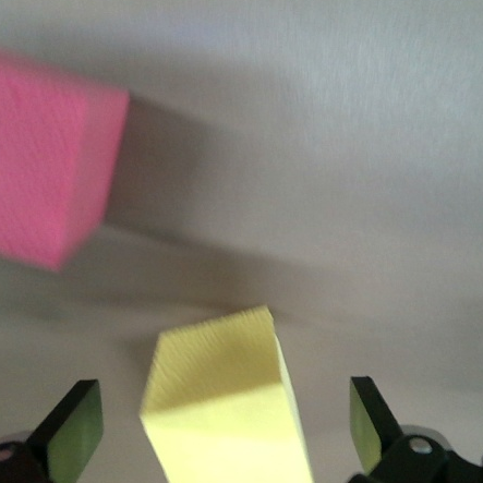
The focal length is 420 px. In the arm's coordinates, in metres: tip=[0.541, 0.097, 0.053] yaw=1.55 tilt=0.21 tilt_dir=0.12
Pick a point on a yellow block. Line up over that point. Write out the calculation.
Yellow block: at (219, 412)
Spot straight below the gripper: (226, 378)
Offset right in the image ~ -0.003 m
Offset up in the image ~ -0.008 m
Image right, in the arm's axes = (cos(yaw), sin(yaw)) = (cos(1.55), sin(1.55)) = (0.021, 1.000)
Image up, in the arm's axes = (-sin(yaw), cos(yaw)) = (-1.000, 0.021)
Move = offset right * image right + offset up * image up = -0.003 * (0.021, 1.000) + (-0.008) * (-1.000, 0.021) = (0.008, -0.003) m
New position = tip + move = (0.541, 0.097) + (0.008, -0.003) = (0.549, 0.094) m
Distance to move = sqrt(0.008**2 + (-0.003)**2) = 0.009 m
Lined up already (within 0.02 m)? 0.009 < 0.02, so yes
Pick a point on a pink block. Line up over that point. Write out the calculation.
Pink block: at (10, 140)
Spot straight below the gripper: (226, 378)
Offset right in the image ~ -0.063 m
Offset up in the image ~ 0.095 m
Image right, in the arm's axes = (cos(yaw), sin(yaw)) = (cos(1.55), sin(1.55)) = (0.021, 1.000)
Image up, in the arm's axes = (-sin(yaw), cos(yaw)) = (-1.000, 0.021)
Move = offset right * image right + offset up * image up = -0.063 * (0.021, 1.000) + 0.095 * (-1.000, 0.021) = (-0.096, -0.061) m
New position = tip + move = (0.541, 0.097) + (-0.096, -0.061) = (0.445, 0.036) m
Distance to move = sqrt((-0.096)**2 + (-0.061)**2) = 0.114 m
Lined up already (within 0.02 m)? 0.114 >= 0.02, so no
